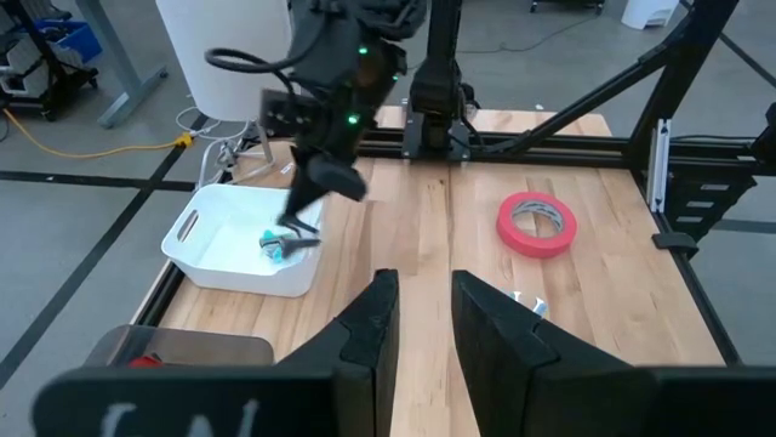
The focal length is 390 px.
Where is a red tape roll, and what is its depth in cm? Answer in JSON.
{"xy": [524, 202], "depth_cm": 64.1}
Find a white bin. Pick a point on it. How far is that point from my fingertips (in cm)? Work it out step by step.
Where the fingertips would meet: pixel (427, 291), depth ≈ 11.0 cm
White bin: pixel (211, 248), depth ≈ 59.5 cm
Forward = object depth - fingertip depth = 59.5 - 11.0 = 48.5 cm
Right of the fingertips ≈ -28.3 cm
Down from the fingertips ≈ 2.0 cm
Distance = sqrt(forward^2 + right^2 + down^2) = sqrt(48.5^2 + (-28.3)^2 + 2.0^2) = 56.2 cm
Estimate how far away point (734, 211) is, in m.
1.784
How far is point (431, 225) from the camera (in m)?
0.640
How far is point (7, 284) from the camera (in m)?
1.597
